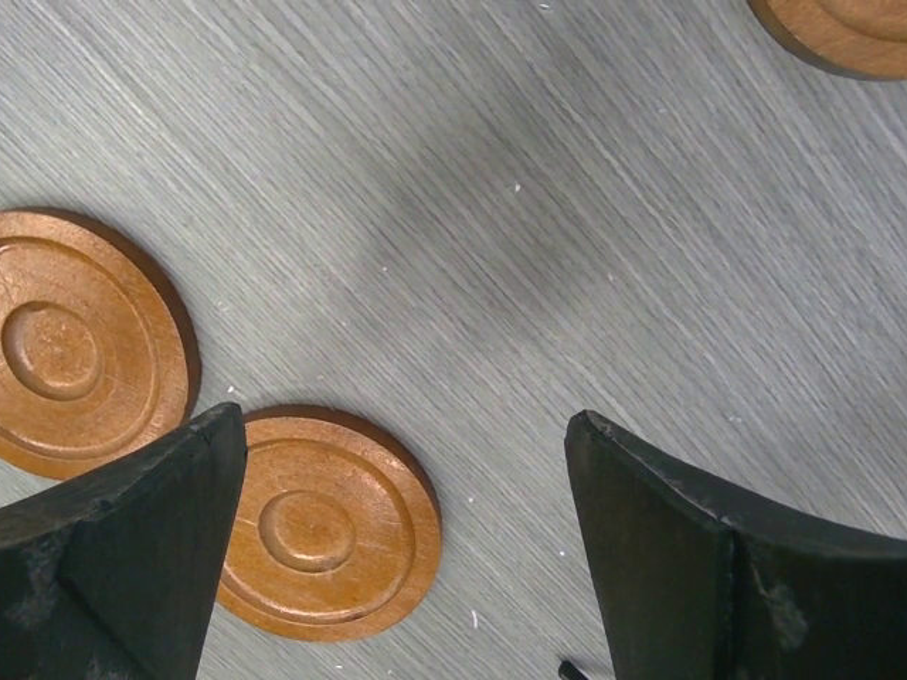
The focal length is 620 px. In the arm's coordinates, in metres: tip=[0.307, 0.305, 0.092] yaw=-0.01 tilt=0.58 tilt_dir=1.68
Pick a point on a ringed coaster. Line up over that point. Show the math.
Ringed coaster: pixel (50, 319)
Where the gripper would land: (423, 334)
Offset right in the image ≈ -0.142 m
Offset up in the image ≈ 0.004 m
Image right, in the arm's axes = (cos(yaw), sin(yaw)) = (cos(-0.01), sin(-0.01)) = (1.000, -0.010)
Image up, in the arm's axes = (-sin(yaw), cos(yaw)) = (0.010, 1.000)
Move = offset right · image right + offset up · image up = -0.142 · (1.000, -0.010) + 0.004 · (0.010, 1.000) = (-0.142, 0.005) m
Target = tip + move = (0.307, 0.305) + (-0.142, 0.005) = (0.165, 0.310) m
Length of the move = √((-0.142)² + 0.005²) = 0.142 m
Lined up before the move (within 0.02 m)? 0.142 ≥ 0.02, so no
